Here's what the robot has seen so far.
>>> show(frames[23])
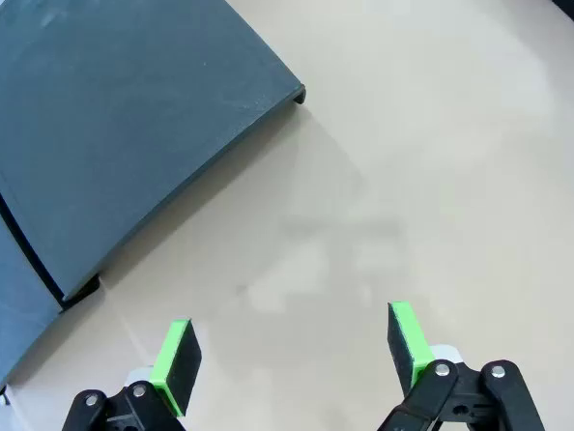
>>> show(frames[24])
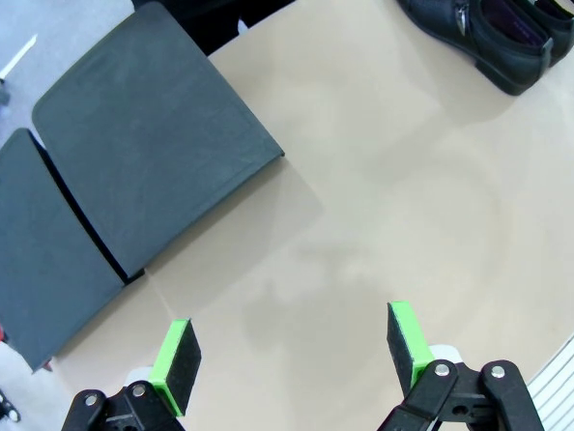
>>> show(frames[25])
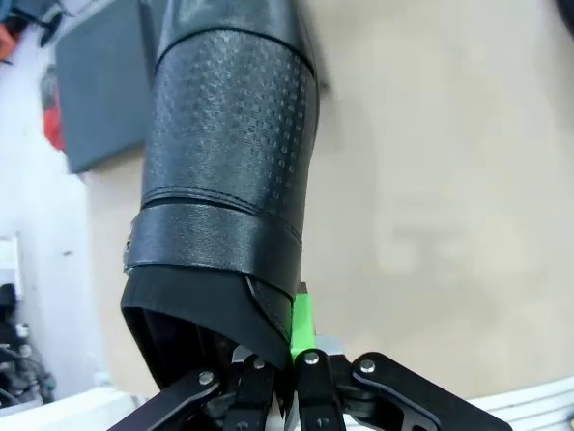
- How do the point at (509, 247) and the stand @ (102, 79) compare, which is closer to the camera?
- The point at (509, 247).
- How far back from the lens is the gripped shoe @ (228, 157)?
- 0.110 metres.
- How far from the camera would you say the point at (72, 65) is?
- 0.476 metres.
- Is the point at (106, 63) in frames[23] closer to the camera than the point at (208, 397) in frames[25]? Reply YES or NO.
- NO.
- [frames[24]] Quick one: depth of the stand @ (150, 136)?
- 0.347 metres.
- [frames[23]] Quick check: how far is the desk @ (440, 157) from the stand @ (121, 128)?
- 0.218 metres.
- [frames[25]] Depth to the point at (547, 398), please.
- 0.415 metres.
